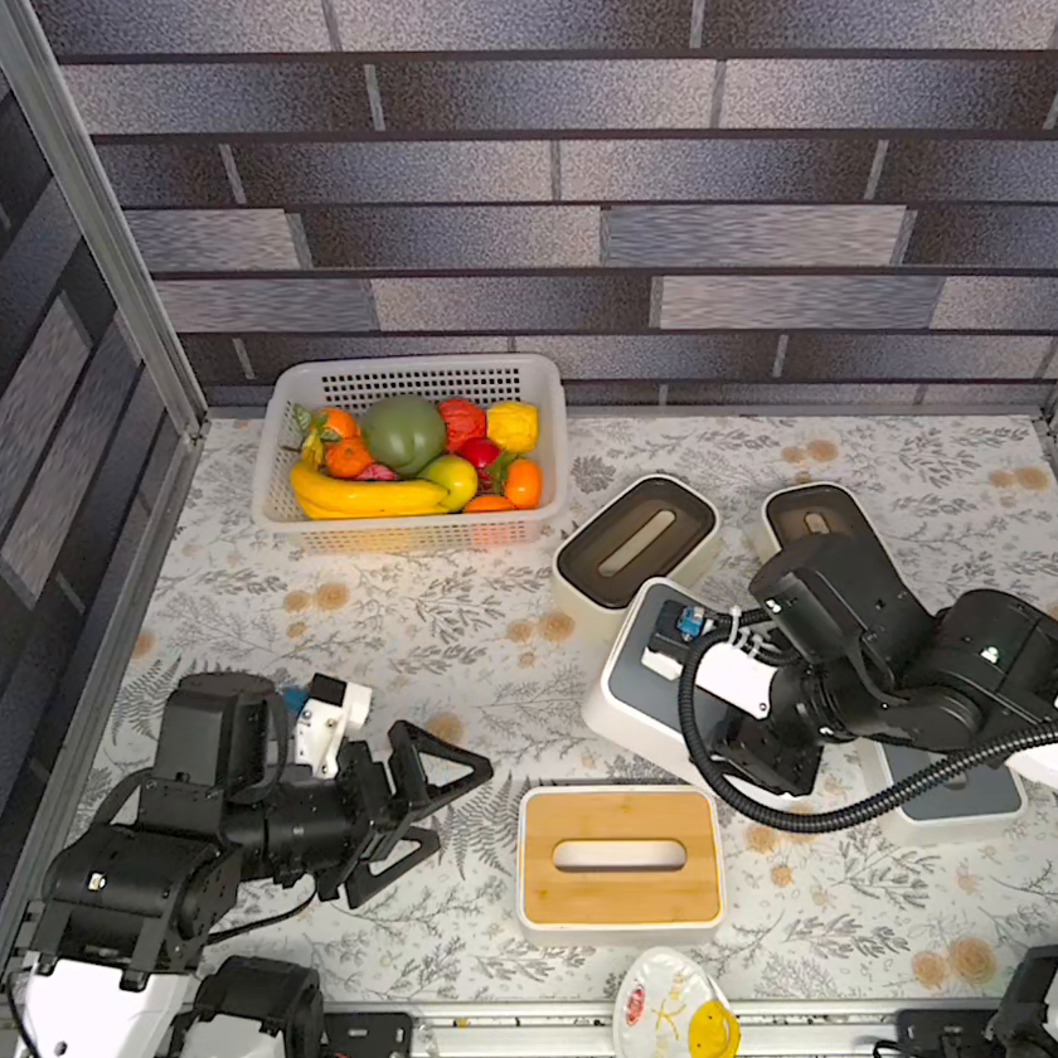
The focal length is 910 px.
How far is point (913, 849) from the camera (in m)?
0.869
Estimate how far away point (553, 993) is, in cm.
79.2
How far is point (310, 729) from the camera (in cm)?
66.0
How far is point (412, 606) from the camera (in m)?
1.042
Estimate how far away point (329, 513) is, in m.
1.014
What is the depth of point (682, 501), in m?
1.069
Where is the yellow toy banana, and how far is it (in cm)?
(320, 498), 102.0 cm
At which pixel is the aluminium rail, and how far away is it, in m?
(792, 1043), 0.781 m
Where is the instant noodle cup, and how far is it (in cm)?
(675, 1029), 69.1 cm
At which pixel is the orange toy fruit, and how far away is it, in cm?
(523, 481), 108.5 cm
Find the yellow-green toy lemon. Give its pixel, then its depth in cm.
(454, 471), 106.1 cm
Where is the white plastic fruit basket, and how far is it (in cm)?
(360, 451), 110.0 cm
